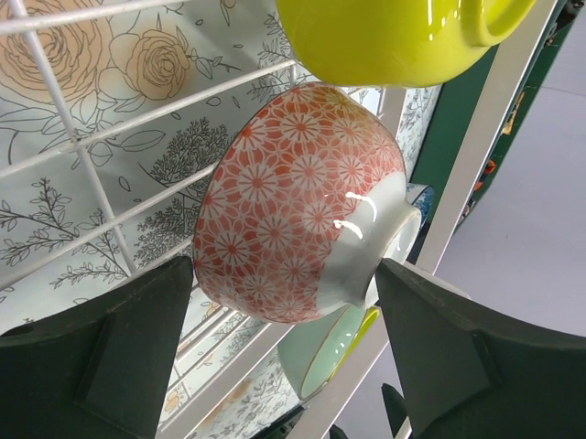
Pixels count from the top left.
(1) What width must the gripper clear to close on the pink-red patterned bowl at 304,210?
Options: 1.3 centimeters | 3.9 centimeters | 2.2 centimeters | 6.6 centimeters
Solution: 6.6 centimeters
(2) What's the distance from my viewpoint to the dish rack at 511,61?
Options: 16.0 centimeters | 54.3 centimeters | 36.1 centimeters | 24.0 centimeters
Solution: 16.0 centimeters
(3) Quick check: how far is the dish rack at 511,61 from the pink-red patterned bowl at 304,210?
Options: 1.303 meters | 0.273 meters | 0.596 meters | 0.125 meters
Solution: 0.125 meters
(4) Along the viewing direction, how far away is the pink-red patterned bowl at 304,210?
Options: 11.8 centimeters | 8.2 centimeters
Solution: 11.8 centimeters
